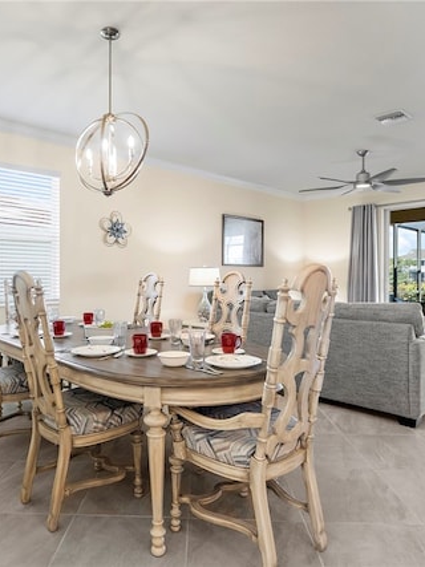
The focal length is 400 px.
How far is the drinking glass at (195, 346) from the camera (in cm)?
171.6
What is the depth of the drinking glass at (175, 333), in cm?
226.2
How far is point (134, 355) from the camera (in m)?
1.937
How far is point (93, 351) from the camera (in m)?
1.909
